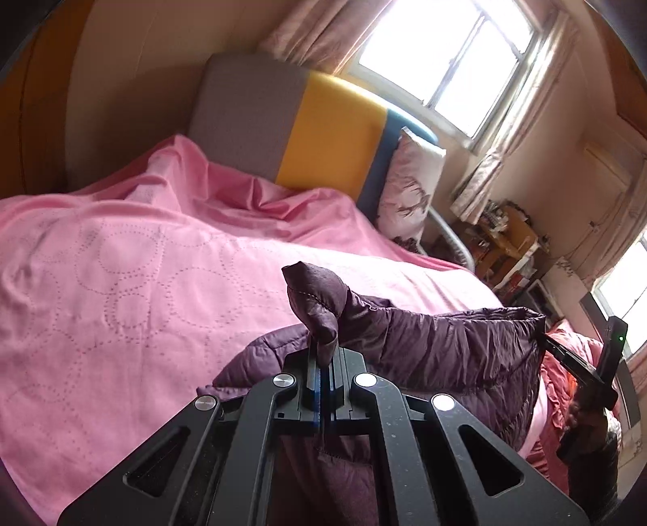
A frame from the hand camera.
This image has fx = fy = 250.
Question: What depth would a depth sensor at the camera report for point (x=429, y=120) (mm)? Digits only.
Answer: 1235

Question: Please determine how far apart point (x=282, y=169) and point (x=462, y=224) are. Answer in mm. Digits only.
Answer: 1690

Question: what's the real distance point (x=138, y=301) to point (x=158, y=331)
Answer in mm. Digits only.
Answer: 51

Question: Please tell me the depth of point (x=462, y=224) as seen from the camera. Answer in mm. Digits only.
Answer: 1891

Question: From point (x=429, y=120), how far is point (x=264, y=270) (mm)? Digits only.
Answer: 1465

